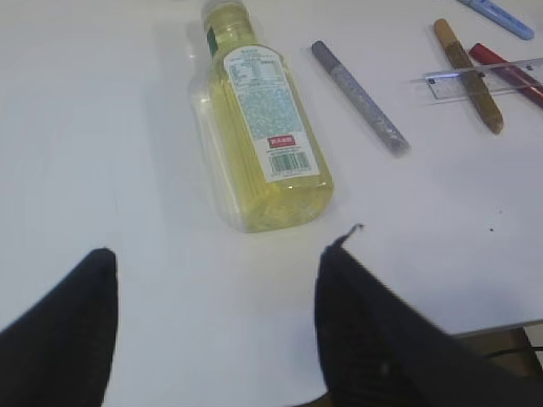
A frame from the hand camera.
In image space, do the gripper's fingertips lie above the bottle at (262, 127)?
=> Nope.
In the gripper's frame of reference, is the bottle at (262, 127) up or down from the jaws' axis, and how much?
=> For the arm to point straight at the bottle at (262, 127), its up/down shift in the gripper's own frame is 4.2 centimeters down.
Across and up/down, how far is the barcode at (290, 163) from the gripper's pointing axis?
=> Go 5.0 centimeters to the right and 5.9 centimeters down.
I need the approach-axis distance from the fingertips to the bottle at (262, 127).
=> Still 23.4 centimeters.
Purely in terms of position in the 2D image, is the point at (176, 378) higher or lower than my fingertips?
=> The point at (176, 378) is lower in the 2D image.
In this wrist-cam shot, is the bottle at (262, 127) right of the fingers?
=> yep
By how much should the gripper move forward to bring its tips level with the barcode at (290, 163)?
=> That'd be 21.1 centimeters.
